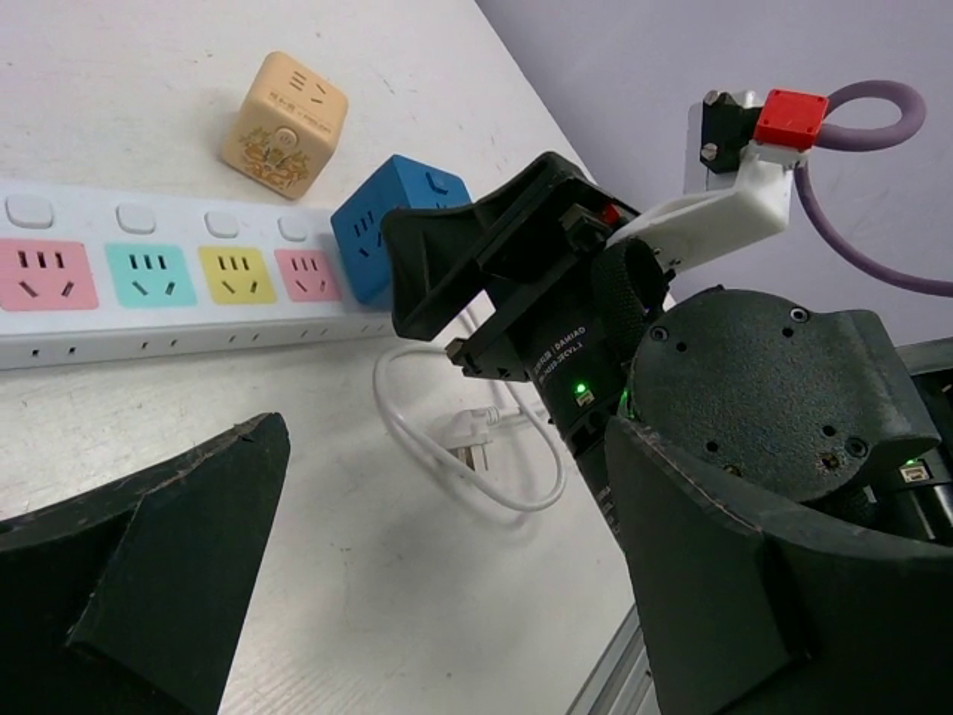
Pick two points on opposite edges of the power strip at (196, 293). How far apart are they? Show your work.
Real size: about 8.1 cm
Opposite edges: (196, 198), (196, 352)
Size in the image = 352 - 198 = 154 px
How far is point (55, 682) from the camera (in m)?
0.071
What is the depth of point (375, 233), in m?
0.311
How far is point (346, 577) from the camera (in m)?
0.298
